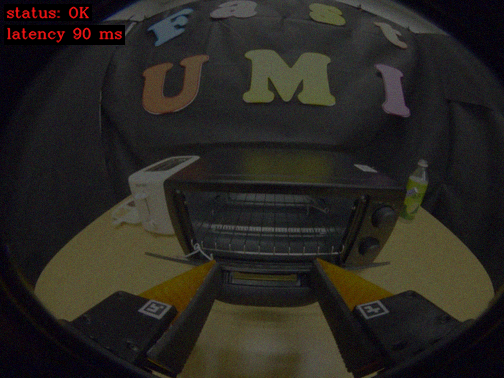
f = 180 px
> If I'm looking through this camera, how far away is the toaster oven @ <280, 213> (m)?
approx. 0.390 metres
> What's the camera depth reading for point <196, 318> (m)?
approx. 0.073 metres
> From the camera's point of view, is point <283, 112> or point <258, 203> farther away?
point <283, 112>
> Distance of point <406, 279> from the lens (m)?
approx. 0.196 metres
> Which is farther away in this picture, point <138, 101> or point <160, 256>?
point <138, 101>
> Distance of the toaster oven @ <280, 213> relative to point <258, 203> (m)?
approx. 0.062 metres
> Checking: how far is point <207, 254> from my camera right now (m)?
approx. 0.282 metres
